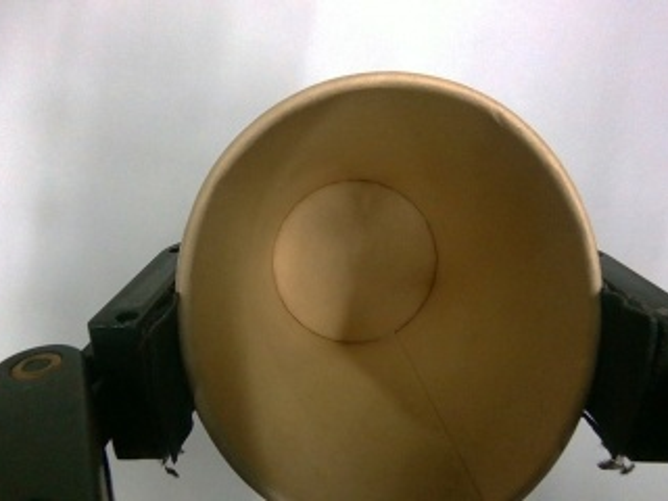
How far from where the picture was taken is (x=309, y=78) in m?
0.180

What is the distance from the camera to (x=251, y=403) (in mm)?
87

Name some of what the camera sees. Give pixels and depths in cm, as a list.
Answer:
- paper cup [385,303]: 15.3 cm

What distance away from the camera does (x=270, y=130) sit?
0.070 m

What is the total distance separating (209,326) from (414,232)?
0.272 feet

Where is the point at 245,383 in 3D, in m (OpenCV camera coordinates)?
(-0.017, 0.026, 0.089)

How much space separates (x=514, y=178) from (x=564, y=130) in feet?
0.430

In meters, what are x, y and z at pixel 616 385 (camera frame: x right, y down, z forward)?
(0.046, 0.022, 0.073)

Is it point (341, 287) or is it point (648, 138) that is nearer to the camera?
point (341, 287)

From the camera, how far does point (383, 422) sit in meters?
0.100

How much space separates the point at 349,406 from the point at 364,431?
0.035 ft

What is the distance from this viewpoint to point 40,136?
0.571 feet

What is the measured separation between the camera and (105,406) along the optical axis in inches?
2.68

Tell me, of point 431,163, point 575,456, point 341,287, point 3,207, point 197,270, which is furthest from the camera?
point 575,456

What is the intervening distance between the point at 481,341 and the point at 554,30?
0.152 meters

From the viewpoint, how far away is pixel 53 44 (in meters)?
0.173

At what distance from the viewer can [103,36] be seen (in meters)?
0.174

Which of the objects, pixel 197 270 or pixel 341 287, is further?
pixel 341 287
